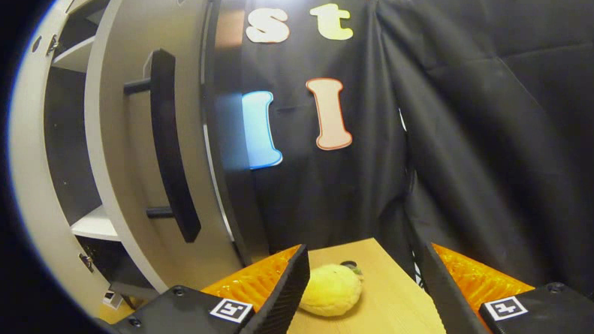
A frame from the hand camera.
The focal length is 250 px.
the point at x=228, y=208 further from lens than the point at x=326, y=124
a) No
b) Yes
a
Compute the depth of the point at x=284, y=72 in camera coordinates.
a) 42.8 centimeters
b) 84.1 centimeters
b
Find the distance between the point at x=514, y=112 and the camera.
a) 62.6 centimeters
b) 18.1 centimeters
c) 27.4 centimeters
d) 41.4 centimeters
d
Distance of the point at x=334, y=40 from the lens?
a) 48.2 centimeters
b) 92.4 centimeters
b
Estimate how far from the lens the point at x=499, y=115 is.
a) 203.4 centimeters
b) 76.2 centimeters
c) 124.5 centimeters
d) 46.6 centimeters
d
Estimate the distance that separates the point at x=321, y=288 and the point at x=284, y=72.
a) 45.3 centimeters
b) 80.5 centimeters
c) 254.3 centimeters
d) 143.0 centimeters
b
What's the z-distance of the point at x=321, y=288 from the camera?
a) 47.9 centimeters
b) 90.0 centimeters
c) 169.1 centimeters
a
